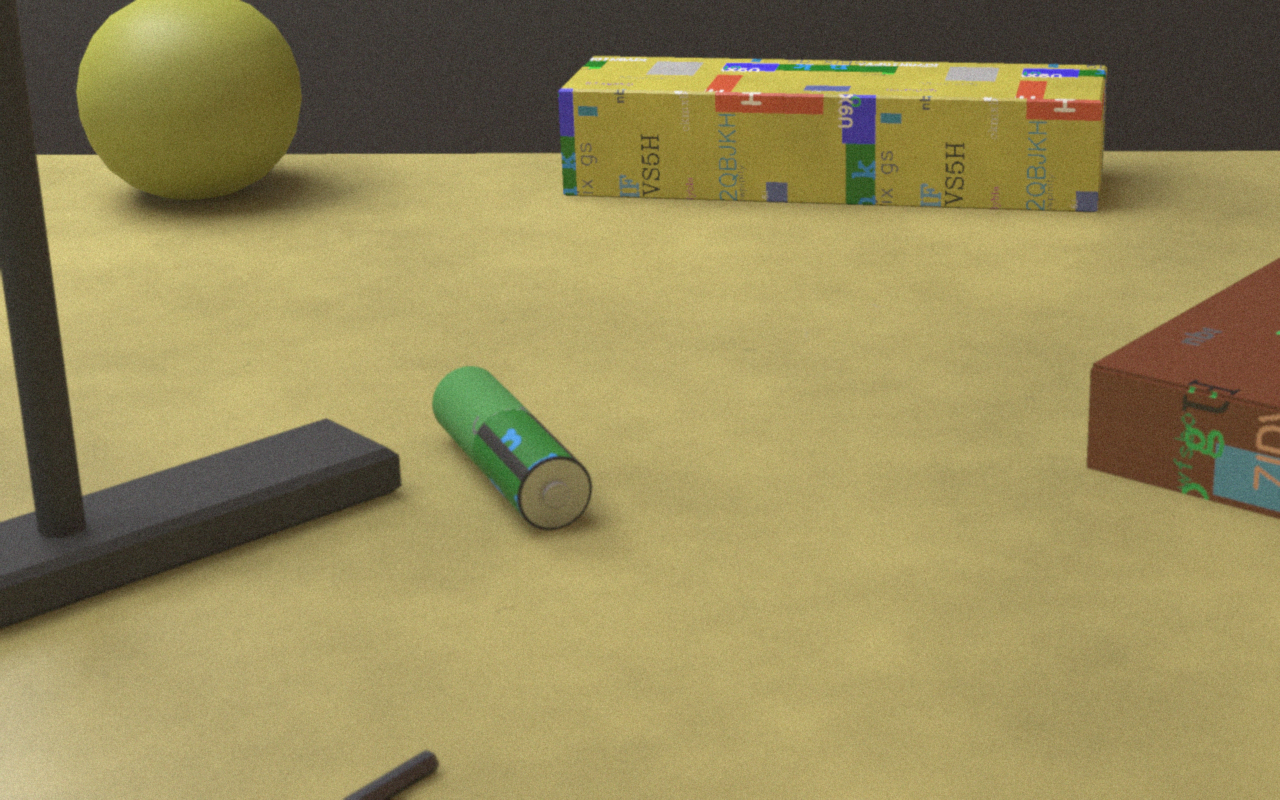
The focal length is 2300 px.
> Now find how far the box near <836, 132> is from the battery near <512, 448>. Roughly is fine.
Around 10 in.
> The spot at <809, 94> and the spot at <583, 111>: distance? Roughly is fine.
Around 3 in.
> Estimate the extra distance from the camera to the box near <836, 132> compared with the battery near <512, 448>. Roughly is fine.
Around 9 in.
> how far away is the spot at <809, 94> from the camera in this shot
Roughly is fine.
Around 29 in.
> How far does the camera sit from the spot at <547, 468>? Roughly is fine.
Around 21 in.
> hey which is further back, the spot at <1265, 362> or the spot at <779, 187>
The spot at <779, 187>.
> Estimate how far from the lens the spot at <497, 484> is. Roughly is fine.
Around 21 in.
